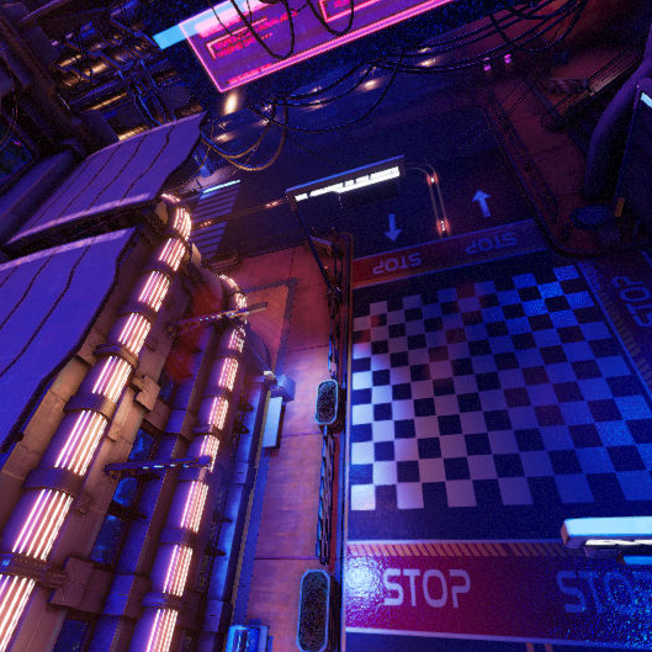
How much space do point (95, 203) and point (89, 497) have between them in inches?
275

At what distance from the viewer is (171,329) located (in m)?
13.6

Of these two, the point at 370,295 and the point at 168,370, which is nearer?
the point at 168,370

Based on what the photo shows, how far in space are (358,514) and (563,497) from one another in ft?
23.4

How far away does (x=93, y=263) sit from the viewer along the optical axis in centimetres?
641

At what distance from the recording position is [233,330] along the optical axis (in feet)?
55.0

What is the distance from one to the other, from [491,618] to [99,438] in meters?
12.4

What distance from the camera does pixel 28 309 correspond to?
5992 millimetres

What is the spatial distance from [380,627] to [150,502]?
8336 mm

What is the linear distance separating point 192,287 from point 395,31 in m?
11.6

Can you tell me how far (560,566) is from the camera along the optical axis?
39.9 ft

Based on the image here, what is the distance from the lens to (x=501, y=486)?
14118 mm

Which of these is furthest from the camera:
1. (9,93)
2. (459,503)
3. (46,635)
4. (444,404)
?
(444,404)

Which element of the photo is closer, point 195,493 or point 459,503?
point 195,493

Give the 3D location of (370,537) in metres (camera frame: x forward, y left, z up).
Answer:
(14.35, -1.62, -7.80)

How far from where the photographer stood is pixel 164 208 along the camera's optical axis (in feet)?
49.3

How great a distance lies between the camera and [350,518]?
15.0 metres

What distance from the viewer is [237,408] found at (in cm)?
1841

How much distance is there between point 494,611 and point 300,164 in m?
35.1

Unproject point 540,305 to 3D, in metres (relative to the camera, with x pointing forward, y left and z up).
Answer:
(18.52, -9.92, 0.95)

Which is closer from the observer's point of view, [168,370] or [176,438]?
[176,438]

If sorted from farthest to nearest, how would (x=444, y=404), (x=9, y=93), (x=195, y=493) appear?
(x=444, y=404)
(x=195, y=493)
(x=9, y=93)

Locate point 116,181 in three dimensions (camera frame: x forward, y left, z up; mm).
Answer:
(8638, 4611, 3158)
